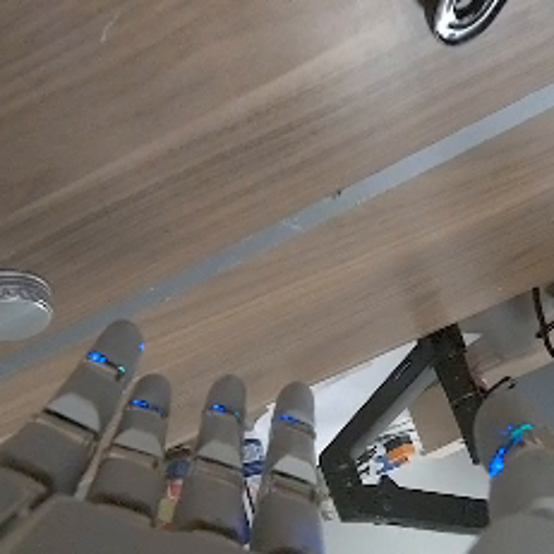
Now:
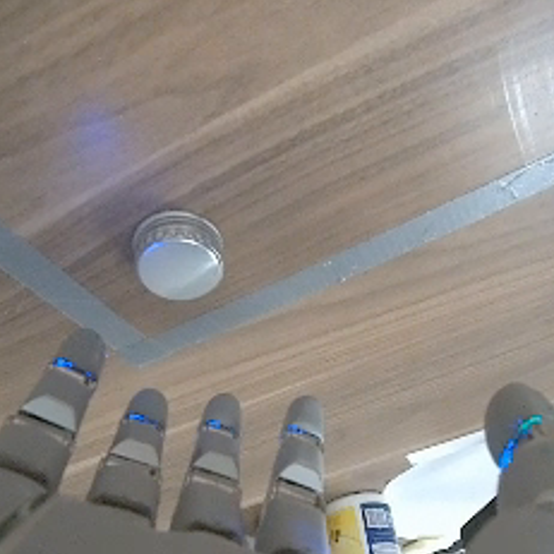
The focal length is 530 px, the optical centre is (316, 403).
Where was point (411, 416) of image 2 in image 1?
[256, 381]
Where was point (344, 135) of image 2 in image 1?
[142, 206]
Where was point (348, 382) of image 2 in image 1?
[193, 366]
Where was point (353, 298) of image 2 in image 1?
[181, 309]
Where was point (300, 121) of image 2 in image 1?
[102, 201]
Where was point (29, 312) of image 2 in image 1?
out of view
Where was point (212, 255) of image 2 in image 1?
[41, 305]
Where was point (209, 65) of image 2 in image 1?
[10, 174]
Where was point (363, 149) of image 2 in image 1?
[162, 213]
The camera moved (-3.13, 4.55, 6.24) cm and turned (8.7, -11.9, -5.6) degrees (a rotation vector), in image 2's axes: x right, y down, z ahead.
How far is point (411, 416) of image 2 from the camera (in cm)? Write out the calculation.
Same point in image 1: (256, 381)
Lens distortion: small
With the camera's turn undone = (256, 381) rotated by (-8.7, 11.9, 5.6) degrees = (365, 461)
Parallax in x = 365 - 411 = -46 px
Pixels from centre = 365 - 316 = 49 px
Depth = (focal length × move right - pixels from centre × move ahead) / parallax = (530 × (-3.13) - 49 × 6.24) / (-46) = (-1658.9 - 305.76) / (-46) = -1964.66 / (-46) = 42.7 cm
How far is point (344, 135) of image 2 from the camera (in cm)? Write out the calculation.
Same point in image 1: (142, 206)
Lens distortion: small, but non-square pixels can throw off triangulation
Estimated depth ≈ 20.6 cm
